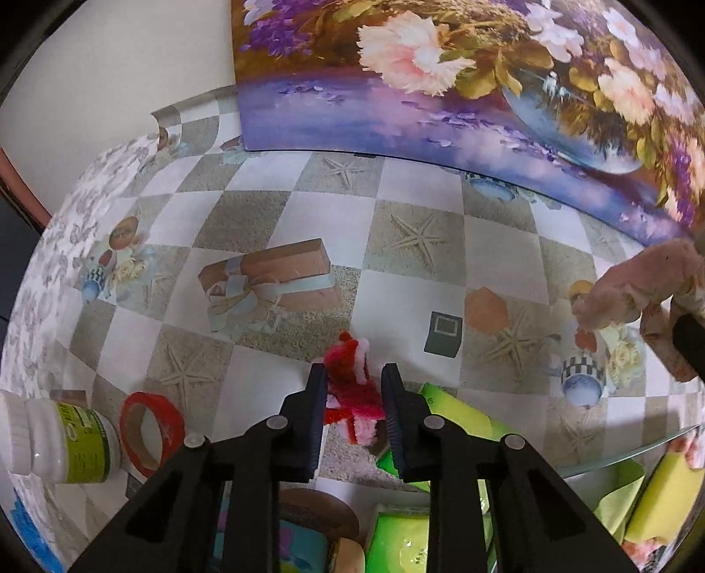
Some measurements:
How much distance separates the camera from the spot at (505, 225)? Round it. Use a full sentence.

In this image, the depth of the spot at (505, 225) is roughly 18 cm.

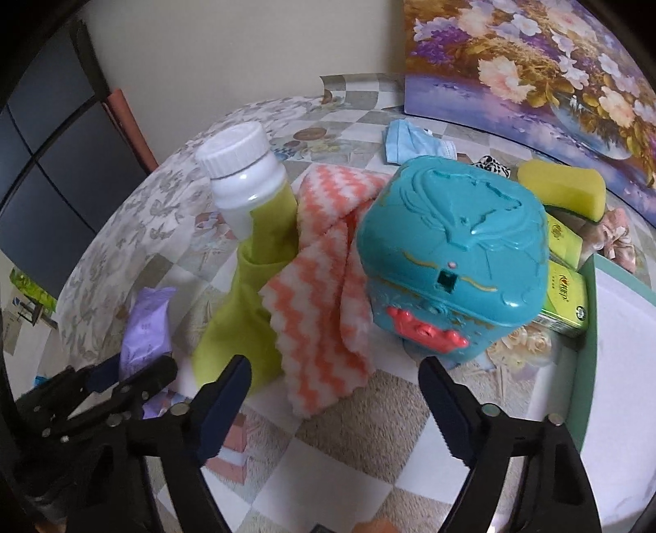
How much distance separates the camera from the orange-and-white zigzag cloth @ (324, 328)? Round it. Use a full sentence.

In this image, the depth of the orange-and-white zigzag cloth @ (324, 328) is roughly 14 cm.

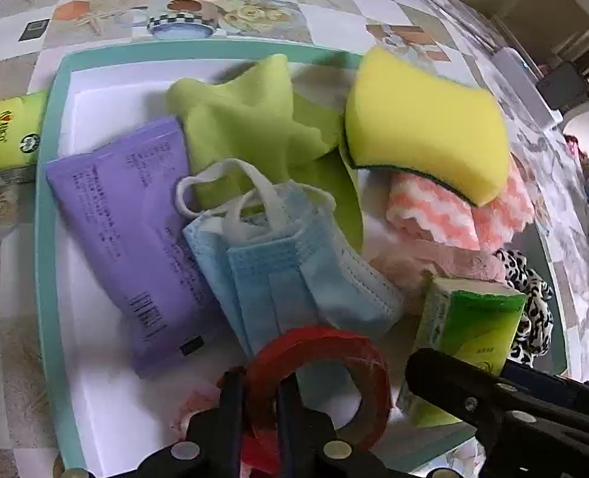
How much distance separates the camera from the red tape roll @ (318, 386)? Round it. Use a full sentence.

In this image, the depth of the red tape roll @ (318, 386) is roughly 13 cm.

